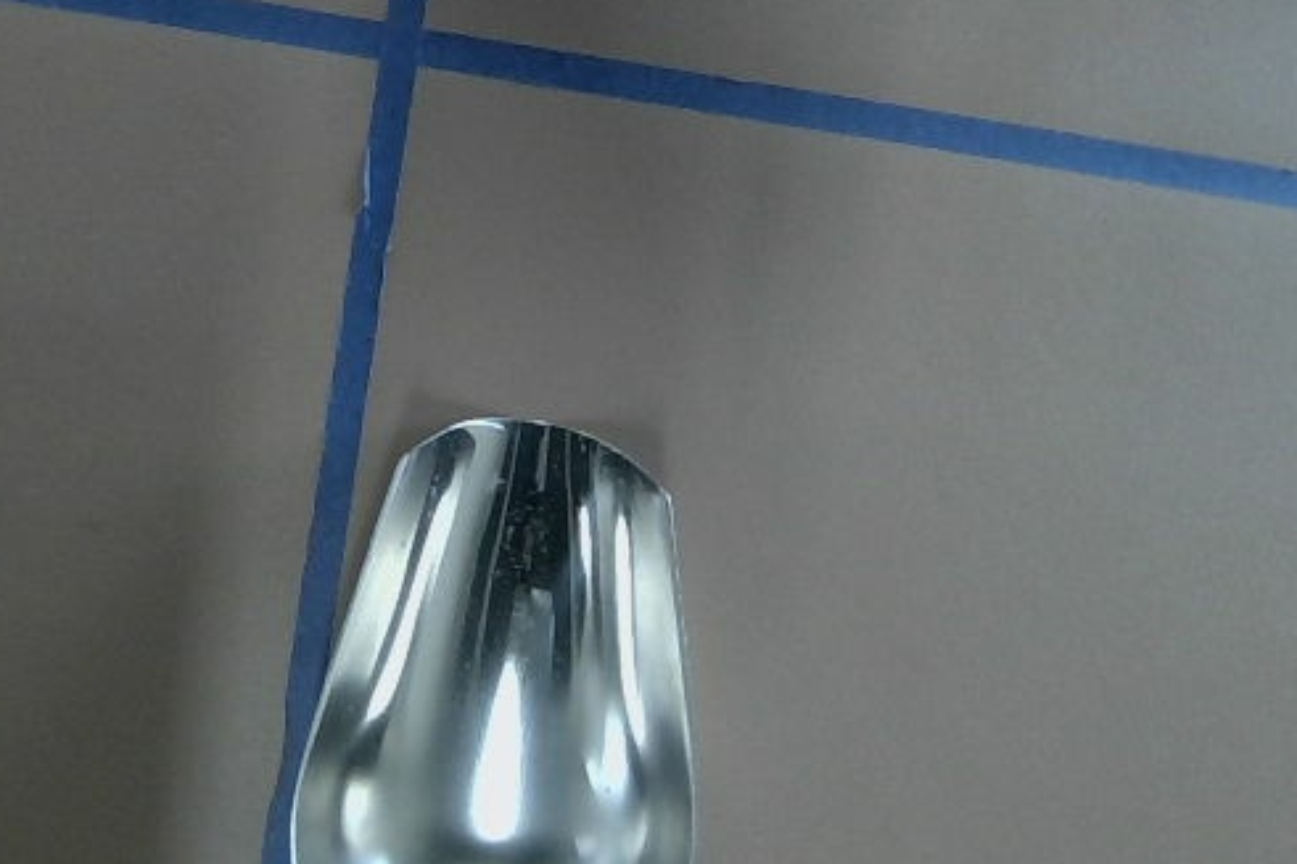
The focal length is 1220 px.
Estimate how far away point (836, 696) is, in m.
0.336
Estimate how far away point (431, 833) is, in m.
0.309
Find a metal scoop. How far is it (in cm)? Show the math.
Location: (492, 820)
Edge pixels: (314, 724), (687, 732)
Size in pixels = √((687 − 314)² + (732 − 724)²) = 373 px
Physical size ≈ 9.6 cm
Depth = focal length × physical size ÷ size in pixels = 1220 × 9.6 ÷ 373 = 31.4 cm
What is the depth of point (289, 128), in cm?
32.2
